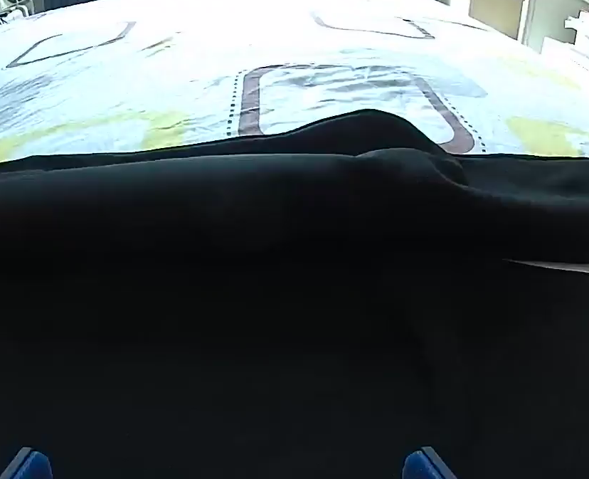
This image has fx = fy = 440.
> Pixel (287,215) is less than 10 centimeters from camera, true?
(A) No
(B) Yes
(A)
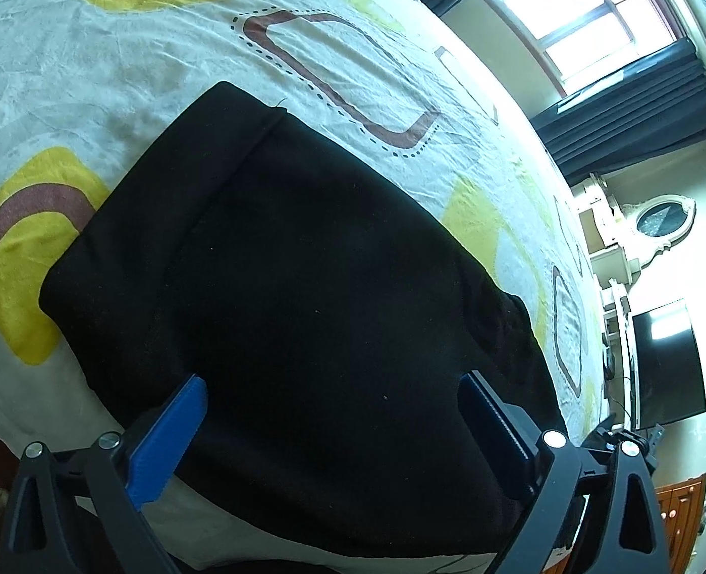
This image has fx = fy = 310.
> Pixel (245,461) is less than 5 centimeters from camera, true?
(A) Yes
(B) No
(B)
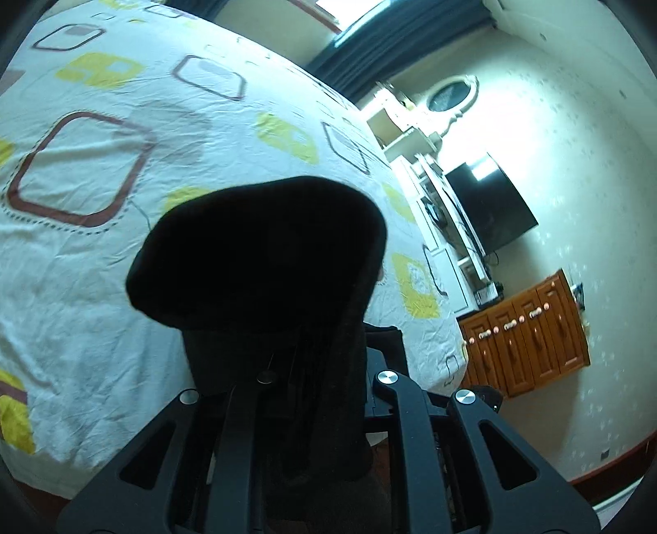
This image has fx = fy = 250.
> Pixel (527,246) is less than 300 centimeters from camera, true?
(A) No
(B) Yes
(B)
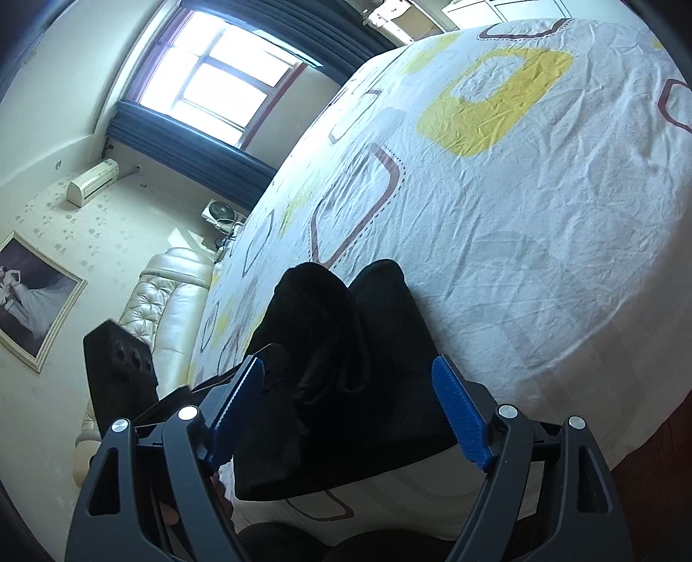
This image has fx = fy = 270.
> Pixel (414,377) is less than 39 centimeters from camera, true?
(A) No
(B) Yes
(B)
